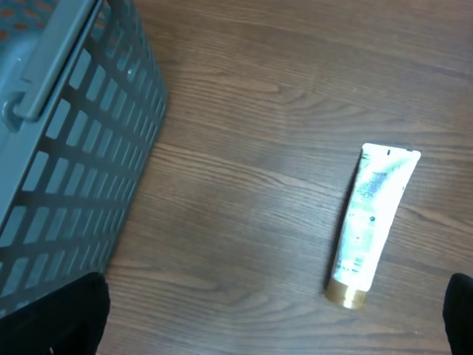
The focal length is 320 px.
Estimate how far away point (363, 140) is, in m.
0.453
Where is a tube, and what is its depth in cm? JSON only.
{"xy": [387, 163], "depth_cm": 42.4}
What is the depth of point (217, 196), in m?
0.438
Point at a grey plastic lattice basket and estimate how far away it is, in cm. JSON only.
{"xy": [61, 87], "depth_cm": 18.9}
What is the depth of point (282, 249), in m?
0.430
